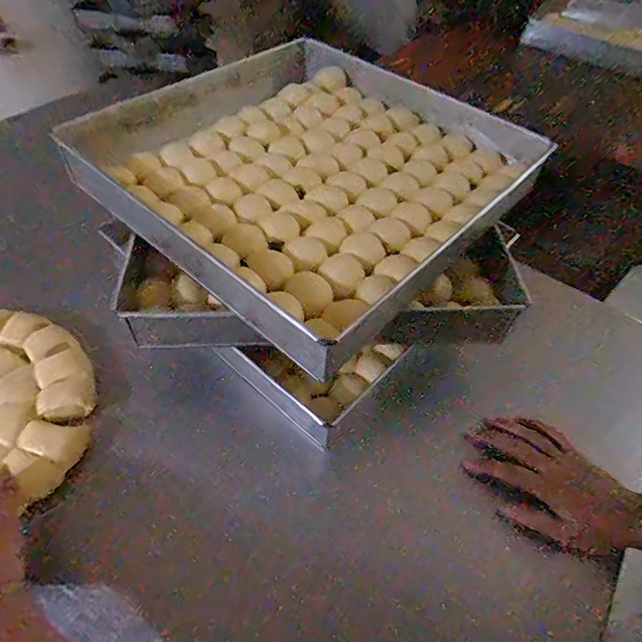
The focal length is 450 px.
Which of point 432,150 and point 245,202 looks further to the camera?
point 432,150

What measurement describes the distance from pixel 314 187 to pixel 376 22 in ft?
0.81

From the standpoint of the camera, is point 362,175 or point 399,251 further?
point 362,175

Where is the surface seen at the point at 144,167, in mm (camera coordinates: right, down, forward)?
(-202, -175, 509)

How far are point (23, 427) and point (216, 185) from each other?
322 millimetres

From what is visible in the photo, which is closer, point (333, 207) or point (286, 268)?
point (286, 268)

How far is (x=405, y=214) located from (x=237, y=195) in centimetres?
18.7

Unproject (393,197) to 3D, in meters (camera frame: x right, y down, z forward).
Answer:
(0.081, -0.138, 0.502)

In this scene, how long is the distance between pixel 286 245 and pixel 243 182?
0.12m

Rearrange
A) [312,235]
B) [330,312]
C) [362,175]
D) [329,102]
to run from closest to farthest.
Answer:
[330,312] < [312,235] < [362,175] < [329,102]

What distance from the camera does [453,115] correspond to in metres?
0.57

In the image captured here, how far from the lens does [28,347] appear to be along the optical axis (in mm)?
501

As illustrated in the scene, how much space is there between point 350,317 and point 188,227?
0.19m

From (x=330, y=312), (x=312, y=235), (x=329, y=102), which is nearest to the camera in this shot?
(x=330, y=312)

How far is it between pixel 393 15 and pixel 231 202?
12.06 inches

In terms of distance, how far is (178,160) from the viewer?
0.52m

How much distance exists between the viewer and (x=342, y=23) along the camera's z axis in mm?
598

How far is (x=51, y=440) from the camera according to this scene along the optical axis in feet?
1.46

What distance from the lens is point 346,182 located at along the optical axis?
20.47 inches

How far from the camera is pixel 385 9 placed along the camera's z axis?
537 millimetres

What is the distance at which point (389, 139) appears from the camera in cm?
56.6

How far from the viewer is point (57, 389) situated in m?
0.48

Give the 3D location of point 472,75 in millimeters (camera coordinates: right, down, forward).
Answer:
(174, -283, 514)
